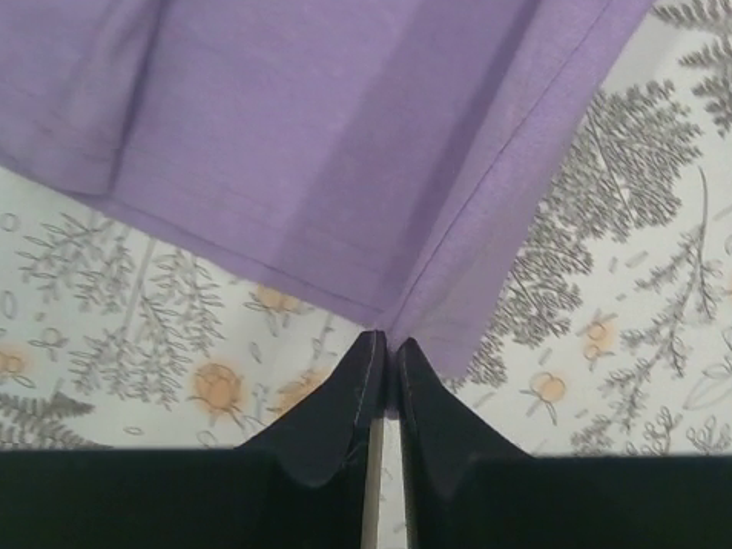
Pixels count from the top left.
For pixel (513, 175) versus pixel (582, 158), closer to the camera is pixel (513, 175).
Of the two, pixel (577, 109) and pixel (461, 336), the farther is pixel (461, 336).
The distance between the camera and pixel (666, 174) comes out to 22.3 cm.
